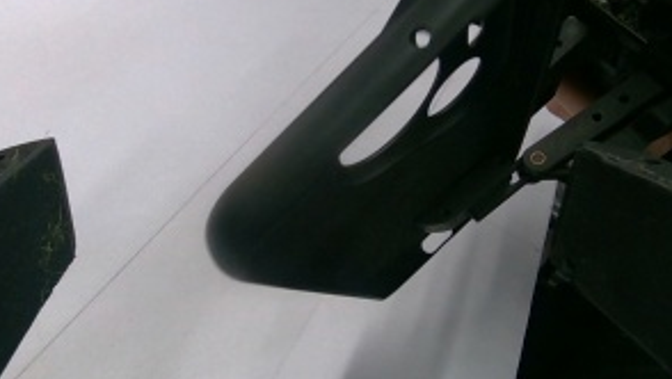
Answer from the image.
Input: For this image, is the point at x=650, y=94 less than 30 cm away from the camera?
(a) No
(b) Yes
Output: (b) Yes
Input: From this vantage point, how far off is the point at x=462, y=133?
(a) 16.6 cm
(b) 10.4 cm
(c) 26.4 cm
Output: (a) 16.6 cm
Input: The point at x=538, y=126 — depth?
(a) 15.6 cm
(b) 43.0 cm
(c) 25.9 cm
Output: (b) 43.0 cm
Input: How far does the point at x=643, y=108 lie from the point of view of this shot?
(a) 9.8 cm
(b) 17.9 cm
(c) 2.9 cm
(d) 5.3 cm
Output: (b) 17.9 cm
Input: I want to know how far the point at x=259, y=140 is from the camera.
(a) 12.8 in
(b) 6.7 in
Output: (a) 12.8 in
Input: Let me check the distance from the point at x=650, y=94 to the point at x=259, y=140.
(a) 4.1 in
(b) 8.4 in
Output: (b) 8.4 in
